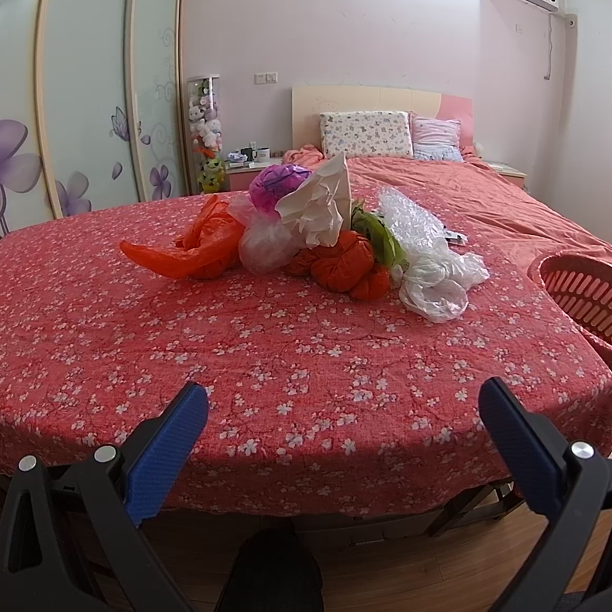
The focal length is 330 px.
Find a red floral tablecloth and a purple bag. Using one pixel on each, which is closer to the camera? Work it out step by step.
Red floral tablecloth: at (241, 369), depth ~ 23.8 cm
Purple bag: at (275, 180), depth ~ 32.6 cm
Comparison: 23.8 < 32.6
Closer to the camera: red floral tablecloth
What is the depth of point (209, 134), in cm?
209.3
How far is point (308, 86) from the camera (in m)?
2.130
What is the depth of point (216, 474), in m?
0.186
